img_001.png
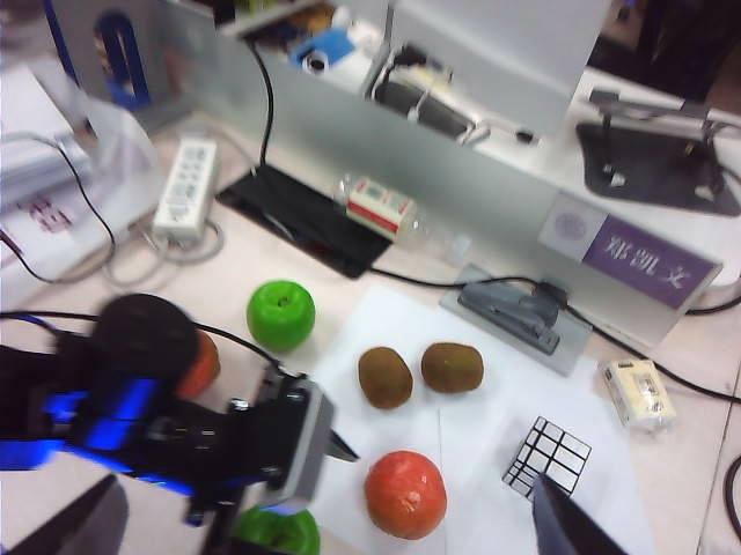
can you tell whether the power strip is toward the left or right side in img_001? Left
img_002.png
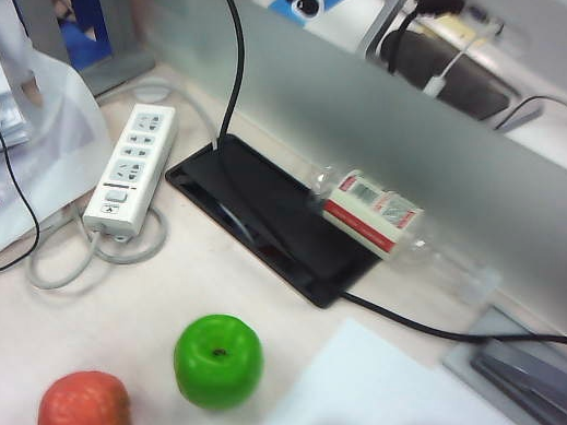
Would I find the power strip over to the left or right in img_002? Left
